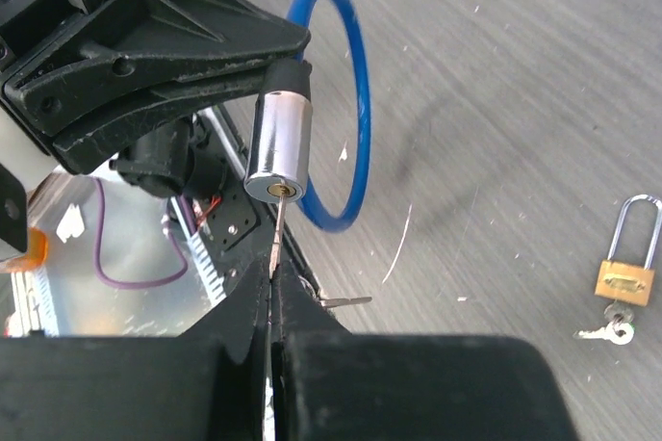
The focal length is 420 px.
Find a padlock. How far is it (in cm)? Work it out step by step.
Position in the image: (623, 279)
Edge pixels: (620, 300), (644, 195)
Apparent size = √((644 − 620)² + (300 − 195)²) = 108 px
Physical size ≈ 8.0 cm
Distance from the camera = focal length × physical size / apparent size = 420 × 8.0 / 108 = 31.1 cm
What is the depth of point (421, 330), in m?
0.38
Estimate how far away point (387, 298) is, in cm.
40.0
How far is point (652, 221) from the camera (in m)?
0.30
